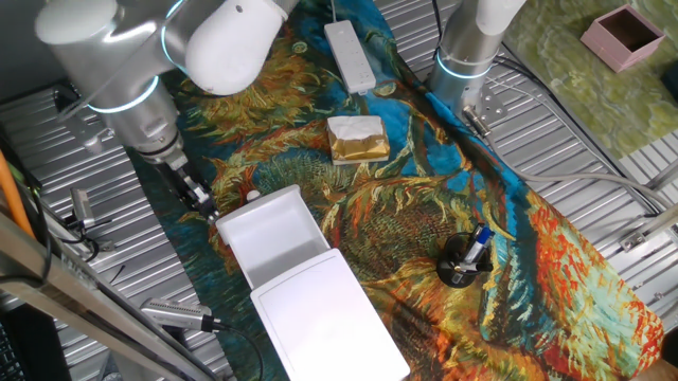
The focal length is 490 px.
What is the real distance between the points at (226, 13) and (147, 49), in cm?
12.0
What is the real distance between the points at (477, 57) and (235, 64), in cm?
62.7
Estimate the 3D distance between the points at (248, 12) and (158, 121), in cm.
22.5
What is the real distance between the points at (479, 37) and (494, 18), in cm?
5.8
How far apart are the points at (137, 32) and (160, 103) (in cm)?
11.9
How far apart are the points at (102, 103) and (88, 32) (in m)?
0.10
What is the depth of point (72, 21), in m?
0.53
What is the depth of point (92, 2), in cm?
53.6
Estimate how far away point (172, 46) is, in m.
0.57
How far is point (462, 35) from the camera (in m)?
0.99
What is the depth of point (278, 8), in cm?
56.5
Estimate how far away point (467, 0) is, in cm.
92.4
